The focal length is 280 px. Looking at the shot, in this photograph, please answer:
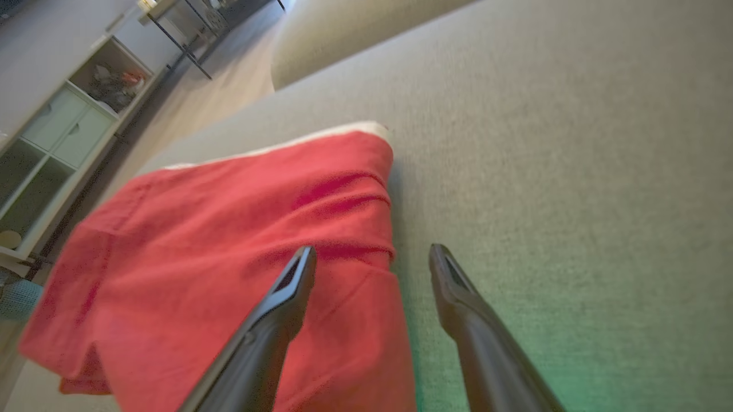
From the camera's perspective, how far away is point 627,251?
0.343 feet

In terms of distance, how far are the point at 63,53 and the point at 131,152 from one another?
869 mm

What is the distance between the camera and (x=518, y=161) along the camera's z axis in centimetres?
14.0

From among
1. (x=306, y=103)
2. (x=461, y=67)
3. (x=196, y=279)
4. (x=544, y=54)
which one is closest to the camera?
(x=196, y=279)

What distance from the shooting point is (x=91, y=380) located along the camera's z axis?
4.24 inches

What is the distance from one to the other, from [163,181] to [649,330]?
22.8 cm

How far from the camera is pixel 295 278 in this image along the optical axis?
3.57 inches

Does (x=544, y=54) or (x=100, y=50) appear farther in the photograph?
(x=100, y=50)

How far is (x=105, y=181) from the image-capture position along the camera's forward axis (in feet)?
6.101

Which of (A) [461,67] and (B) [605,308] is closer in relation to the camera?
(B) [605,308]

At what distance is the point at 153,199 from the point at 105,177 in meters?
2.463

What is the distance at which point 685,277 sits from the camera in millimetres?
94

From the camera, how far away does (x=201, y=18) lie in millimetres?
2212

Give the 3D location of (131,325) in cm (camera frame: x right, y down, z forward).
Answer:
(-9.5, 3.9, 11.1)

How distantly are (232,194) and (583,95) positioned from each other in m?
0.186

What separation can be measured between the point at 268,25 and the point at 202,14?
0.801 metres

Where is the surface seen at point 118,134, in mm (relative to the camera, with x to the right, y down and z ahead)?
(-1743, -664, 1917)

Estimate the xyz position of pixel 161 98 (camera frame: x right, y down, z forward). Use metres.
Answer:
(-1.675, -1.071, 2.249)

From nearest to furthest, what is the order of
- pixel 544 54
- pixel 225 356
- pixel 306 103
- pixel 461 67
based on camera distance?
pixel 225 356, pixel 544 54, pixel 461 67, pixel 306 103

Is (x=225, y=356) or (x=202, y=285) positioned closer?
(x=225, y=356)

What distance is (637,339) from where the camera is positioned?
93 mm

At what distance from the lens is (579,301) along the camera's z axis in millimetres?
105

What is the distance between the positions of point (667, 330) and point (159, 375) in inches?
6.92
